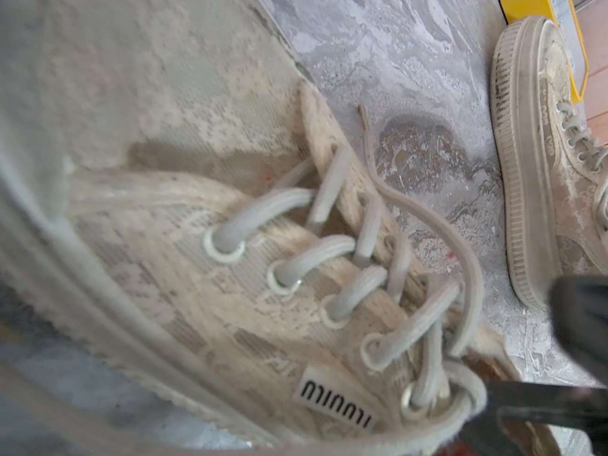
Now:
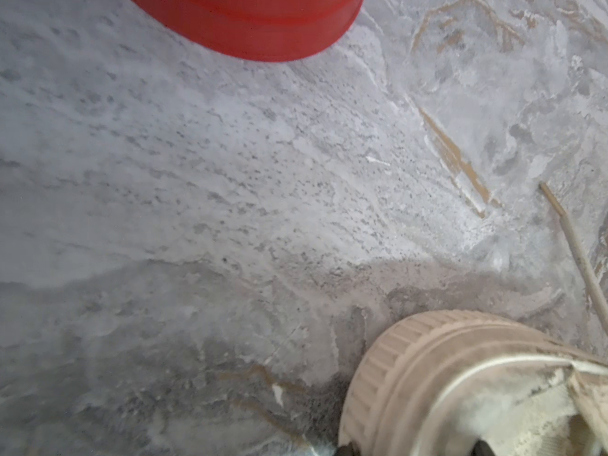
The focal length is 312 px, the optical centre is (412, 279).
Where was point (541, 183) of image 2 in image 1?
[309, 62]
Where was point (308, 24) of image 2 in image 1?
out of view
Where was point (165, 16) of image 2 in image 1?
out of view
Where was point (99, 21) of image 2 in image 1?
out of view
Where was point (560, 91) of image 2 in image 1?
out of view
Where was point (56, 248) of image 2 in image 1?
out of view
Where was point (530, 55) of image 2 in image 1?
out of view
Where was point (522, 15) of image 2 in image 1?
out of view
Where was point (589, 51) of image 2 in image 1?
out of view
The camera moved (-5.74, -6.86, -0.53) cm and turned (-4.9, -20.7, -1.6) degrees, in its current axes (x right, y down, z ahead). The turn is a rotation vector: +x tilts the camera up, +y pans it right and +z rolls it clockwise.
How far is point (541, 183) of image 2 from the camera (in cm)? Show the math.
In image 1: (309, 62)
Lens distortion: small, but non-square pixels can throw off triangulation
Depth: about 15.7 cm
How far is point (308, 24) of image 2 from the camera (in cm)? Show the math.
In image 1: out of view, so can't triangulate
Depth: about 9.6 cm
